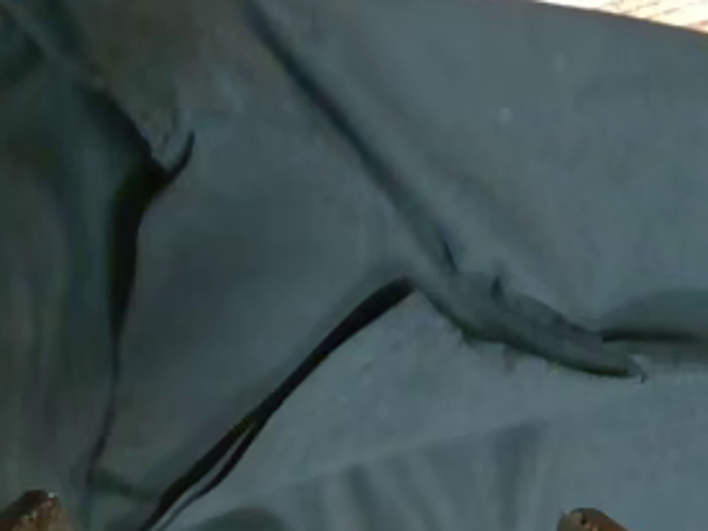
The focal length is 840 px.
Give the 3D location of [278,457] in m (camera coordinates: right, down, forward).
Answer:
(-0.028, 0.071, 0.308)

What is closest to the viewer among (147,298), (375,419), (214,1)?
(214,1)

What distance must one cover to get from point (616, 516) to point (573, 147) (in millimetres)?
153

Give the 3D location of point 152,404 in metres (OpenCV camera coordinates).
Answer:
(-0.072, 0.049, 0.294)

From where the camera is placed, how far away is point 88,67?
0.824 ft

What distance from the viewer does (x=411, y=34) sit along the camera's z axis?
0.266 metres

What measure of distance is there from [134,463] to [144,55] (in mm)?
145

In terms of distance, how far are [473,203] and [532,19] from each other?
0.063 meters

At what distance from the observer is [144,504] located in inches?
12.03

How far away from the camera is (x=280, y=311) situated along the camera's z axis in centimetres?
29.0

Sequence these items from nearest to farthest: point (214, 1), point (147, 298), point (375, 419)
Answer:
point (214, 1), point (147, 298), point (375, 419)

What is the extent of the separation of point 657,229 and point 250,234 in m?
0.145

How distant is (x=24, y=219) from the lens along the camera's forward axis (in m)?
0.265

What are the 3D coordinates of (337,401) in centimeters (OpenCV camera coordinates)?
(-0.7, 4.9, 30.4)

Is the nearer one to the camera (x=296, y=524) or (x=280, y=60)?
(x=280, y=60)

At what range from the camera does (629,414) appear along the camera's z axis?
0.324m

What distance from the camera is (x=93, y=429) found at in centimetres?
29.3

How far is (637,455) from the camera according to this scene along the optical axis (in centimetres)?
33.1

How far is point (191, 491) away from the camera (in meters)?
0.307

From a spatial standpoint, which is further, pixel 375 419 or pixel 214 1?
pixel 375 419

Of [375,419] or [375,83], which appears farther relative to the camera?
[375,419]

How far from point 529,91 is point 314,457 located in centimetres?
15.2
